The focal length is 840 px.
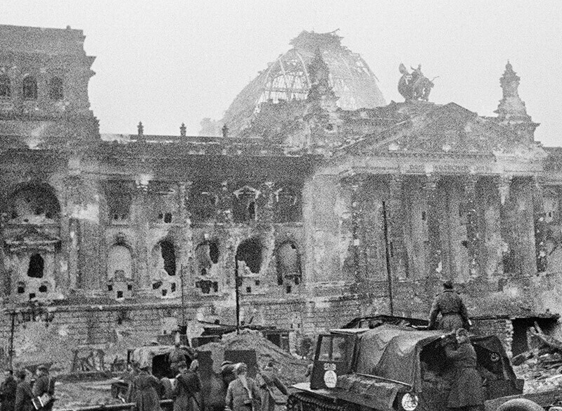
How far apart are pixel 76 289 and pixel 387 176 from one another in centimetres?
1647

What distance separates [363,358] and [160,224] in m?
28.6

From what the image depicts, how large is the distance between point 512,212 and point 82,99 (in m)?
23.5

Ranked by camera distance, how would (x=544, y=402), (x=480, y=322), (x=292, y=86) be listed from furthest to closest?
1. (x=292, y=86)
2. (x=480, y=322)
3. (x=544, y=402)

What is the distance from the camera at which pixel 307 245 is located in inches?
1736

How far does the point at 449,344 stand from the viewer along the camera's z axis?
13476 millimetres

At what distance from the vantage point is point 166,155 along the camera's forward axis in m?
42.4

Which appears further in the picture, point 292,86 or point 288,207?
point 292,86

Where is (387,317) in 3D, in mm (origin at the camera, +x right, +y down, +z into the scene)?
(2065, 2166, 16177)

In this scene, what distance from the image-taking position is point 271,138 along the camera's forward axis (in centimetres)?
4715

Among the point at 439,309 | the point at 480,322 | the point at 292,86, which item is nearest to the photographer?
the point at 439,309

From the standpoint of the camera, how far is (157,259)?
42.4 metres

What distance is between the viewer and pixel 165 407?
21207mm

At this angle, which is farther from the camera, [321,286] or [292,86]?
[292,86]

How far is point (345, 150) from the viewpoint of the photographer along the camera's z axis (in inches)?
1689

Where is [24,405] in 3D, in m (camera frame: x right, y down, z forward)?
(-5.16, 4.02, 17.36)

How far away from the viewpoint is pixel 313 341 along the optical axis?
36.7m

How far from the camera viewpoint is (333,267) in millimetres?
43109

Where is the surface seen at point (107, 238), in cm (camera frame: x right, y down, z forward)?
(-838, 162, 4152)

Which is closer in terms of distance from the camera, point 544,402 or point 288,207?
point 544,402

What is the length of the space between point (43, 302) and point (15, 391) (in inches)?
776

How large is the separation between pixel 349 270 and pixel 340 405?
27502mm

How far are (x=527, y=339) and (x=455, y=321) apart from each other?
58.7 feet
